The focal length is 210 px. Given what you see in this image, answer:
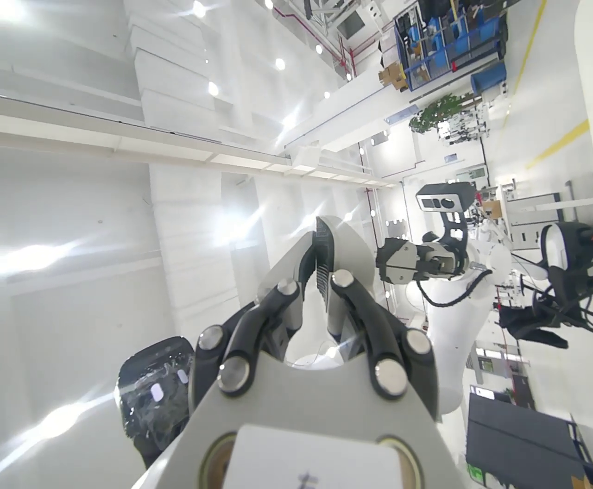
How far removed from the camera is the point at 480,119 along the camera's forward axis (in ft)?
16.757

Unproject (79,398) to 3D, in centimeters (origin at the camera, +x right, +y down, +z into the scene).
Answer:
(-316.8, 230.2, 275.6)

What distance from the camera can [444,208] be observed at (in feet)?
0.972

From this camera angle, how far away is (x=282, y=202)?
6.113 m

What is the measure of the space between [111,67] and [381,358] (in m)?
4.903

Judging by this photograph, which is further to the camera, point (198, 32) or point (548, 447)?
point (198, 32)

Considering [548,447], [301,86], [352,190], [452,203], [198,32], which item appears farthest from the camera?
[352,190]

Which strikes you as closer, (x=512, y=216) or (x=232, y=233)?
(x=512, y=216)

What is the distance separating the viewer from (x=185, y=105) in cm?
367.9

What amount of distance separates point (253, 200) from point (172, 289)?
2.718 metres

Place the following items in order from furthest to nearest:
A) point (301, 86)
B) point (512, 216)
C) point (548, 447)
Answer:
point (301, 86) > point (548, 447) > point (512, 216)

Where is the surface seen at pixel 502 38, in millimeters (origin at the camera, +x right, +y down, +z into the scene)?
(3218, -3252, 3512)

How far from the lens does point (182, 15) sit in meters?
3.579

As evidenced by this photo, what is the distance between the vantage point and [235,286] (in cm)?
496.4

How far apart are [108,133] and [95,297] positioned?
2724 mm

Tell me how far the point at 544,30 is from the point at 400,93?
2.869m

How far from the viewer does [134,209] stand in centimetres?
383.9

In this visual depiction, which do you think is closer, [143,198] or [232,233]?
[143,198]

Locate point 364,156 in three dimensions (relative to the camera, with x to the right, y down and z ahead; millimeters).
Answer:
(1940, -2764, 7908)

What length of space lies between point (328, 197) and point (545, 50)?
17.574ft

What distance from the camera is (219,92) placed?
4292mm

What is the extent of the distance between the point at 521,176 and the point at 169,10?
6.708 metres

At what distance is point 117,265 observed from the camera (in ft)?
12.103
